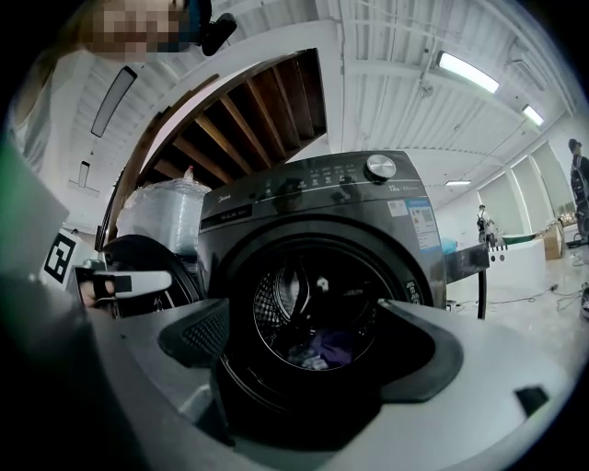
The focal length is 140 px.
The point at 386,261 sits 23 cm from the camera.
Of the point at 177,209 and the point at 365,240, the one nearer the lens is the point at 365,240.
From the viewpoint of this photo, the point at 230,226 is 31 cm away.
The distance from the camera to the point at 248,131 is 126 cm.
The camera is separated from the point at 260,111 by 111 cm.
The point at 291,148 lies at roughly 187 cm from the camera.
